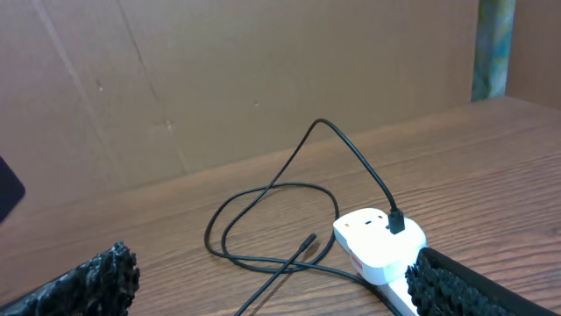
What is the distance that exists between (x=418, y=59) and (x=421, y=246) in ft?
1.554

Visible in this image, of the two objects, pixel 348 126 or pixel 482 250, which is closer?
pixel 482 250

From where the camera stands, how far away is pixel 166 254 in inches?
15.96

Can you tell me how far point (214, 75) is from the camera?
22.57 inches

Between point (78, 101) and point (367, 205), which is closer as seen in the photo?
point (367, 205)

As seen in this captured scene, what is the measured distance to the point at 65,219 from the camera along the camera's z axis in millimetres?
585

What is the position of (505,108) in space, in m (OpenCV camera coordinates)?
(0.465, -0.099, 0.576)

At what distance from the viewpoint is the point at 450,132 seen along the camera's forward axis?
0.535 metres

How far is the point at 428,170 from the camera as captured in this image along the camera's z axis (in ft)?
1.454

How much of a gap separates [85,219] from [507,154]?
0.756 m

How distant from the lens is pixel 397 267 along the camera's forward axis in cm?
25.1

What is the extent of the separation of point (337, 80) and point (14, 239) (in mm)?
722

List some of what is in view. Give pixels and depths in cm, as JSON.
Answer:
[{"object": "power strip", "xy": [377, 241], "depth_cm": 26.4}, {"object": "cardboard wall", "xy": [219, 79], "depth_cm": 57.7}]

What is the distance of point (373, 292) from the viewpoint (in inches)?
10.98

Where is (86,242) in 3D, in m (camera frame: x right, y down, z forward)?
(-0.328, 0.147, 0.482)

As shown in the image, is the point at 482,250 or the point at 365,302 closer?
the point at 365,302

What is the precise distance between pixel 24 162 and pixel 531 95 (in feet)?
3.490

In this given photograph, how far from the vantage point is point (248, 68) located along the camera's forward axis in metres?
0.574
